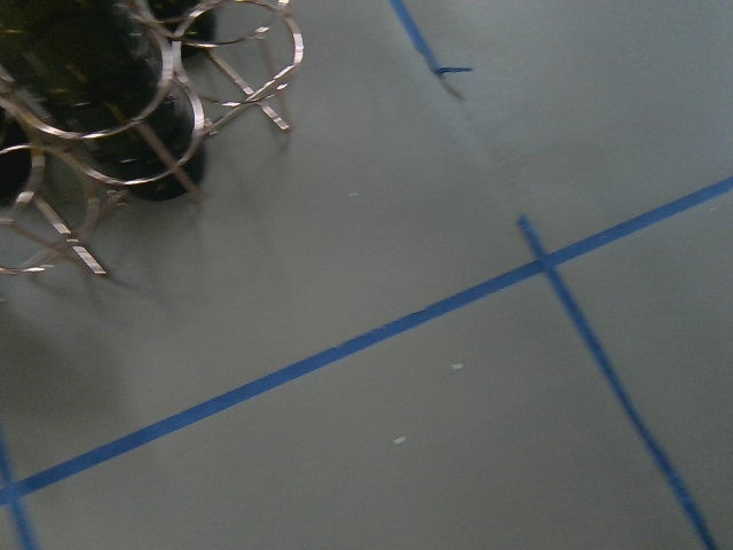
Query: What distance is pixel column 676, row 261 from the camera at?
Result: about 39.7 centimetres
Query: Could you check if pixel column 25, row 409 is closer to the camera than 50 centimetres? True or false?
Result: true
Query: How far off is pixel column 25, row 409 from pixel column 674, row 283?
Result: about 46.3 centimetres
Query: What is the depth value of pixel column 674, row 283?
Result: about 39.3 centimetres
